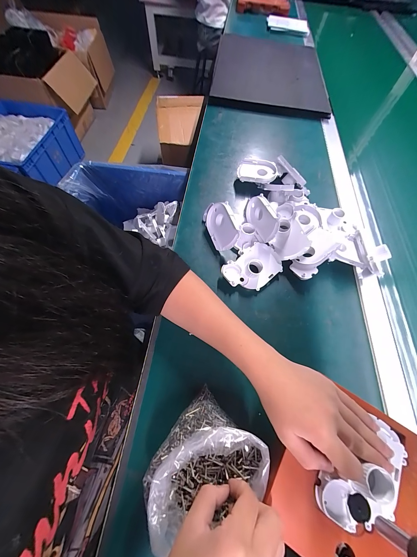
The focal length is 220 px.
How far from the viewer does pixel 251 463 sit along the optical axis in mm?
245

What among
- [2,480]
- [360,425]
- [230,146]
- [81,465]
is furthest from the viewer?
[230,146]

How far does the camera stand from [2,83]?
3.819ft

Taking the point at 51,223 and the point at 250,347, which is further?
the point at 250,347

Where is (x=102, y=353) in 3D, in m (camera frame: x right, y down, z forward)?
(-0.098, 0.069, 0.213)

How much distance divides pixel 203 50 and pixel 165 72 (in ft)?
1.603

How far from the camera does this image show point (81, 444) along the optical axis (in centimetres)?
20.0

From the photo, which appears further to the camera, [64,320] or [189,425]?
[189,425]

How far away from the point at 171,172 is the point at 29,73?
3.473 ft

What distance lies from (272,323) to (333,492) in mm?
198

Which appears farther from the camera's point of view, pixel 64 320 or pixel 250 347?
pixel 250 347

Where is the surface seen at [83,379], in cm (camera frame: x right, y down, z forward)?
(-10.6, 8.5, 19.8)

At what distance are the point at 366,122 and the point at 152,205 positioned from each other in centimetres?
114.0

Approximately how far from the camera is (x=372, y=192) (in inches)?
46.07

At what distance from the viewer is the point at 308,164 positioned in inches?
20.68

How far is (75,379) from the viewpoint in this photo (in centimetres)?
19.2

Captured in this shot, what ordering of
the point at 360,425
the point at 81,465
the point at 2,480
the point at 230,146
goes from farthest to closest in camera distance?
the point at 230,146 → the point at 360,425 → the point at 81,465 → the point at 2,480

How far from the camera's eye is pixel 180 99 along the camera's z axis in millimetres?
1119

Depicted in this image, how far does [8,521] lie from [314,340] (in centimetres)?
36.6

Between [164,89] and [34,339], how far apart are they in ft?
7.677

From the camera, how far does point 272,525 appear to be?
0.622ft

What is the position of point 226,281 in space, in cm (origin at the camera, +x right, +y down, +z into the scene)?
(3.3, 0.3, 38.4)

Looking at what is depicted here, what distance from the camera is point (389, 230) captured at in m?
1.278
